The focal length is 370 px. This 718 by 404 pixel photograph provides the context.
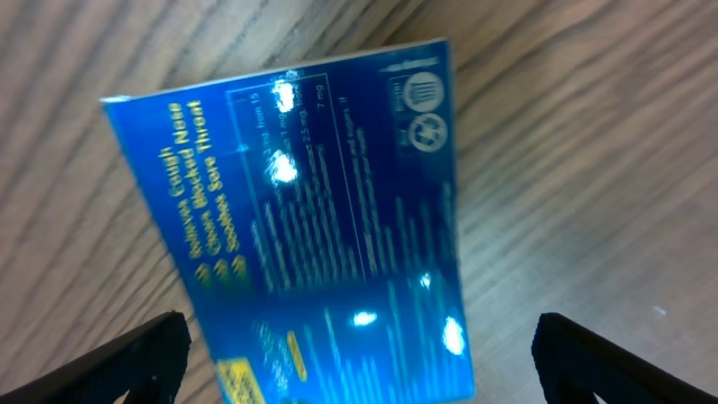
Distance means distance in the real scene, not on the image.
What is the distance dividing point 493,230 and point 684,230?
7.1 cm

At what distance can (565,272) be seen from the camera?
136 millimetres

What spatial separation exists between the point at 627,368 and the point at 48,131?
0.16 m

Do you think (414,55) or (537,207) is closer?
(414,55)

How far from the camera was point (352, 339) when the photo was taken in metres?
0.11

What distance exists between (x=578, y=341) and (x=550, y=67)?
0.08 m

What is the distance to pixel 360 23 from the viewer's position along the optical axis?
0.10 metres

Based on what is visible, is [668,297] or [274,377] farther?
[668,297]

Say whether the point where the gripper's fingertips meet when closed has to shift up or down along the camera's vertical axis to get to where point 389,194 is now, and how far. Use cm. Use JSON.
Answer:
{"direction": "up", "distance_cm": 3.6}

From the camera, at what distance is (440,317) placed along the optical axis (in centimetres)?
10.9

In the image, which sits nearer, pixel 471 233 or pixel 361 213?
pixel 361 213

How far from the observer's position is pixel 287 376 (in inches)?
4.42

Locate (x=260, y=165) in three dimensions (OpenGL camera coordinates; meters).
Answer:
(-0.024, 0.009, -0.091)

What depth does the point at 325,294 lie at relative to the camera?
103 mm

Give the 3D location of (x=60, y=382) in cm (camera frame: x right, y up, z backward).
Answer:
(-4.9, -3.0, -5.9)

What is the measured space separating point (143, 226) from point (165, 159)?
0.05 metres

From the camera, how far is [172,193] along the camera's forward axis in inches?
3.63

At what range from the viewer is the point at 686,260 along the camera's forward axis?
0.445ft

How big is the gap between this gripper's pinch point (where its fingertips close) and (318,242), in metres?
0.03

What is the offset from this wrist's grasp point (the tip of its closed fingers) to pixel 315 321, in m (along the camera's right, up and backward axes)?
(-0.011, 0.000, -0.011)

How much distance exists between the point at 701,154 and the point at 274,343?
15.2cm

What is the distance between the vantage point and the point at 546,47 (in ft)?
0.35

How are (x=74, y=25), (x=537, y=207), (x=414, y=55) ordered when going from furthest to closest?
(x=537, y=207), (x=74, y=25), (x=414, y=55)

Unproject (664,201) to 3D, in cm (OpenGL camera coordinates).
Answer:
(10.9, 0.0, -12.7)

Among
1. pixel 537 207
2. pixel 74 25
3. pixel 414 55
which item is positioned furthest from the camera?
pixel 537 207

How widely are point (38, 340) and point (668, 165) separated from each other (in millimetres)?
240

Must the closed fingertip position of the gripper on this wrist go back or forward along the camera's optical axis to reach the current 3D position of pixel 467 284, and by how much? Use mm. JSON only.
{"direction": "forward", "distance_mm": 42}
